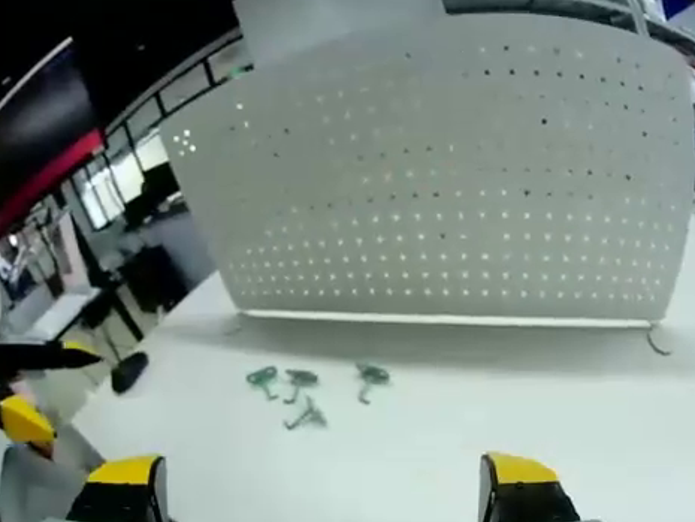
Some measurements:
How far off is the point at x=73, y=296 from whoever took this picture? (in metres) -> 0.69
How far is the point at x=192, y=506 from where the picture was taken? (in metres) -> 0.23
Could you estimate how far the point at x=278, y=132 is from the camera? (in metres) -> 0.36
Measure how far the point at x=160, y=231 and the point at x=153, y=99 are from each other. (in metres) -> 2.88
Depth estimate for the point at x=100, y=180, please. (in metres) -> 3.96
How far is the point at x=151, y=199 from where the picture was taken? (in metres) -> 2.55
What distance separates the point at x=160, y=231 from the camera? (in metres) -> 2.33
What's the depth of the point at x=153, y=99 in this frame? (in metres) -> 3.64
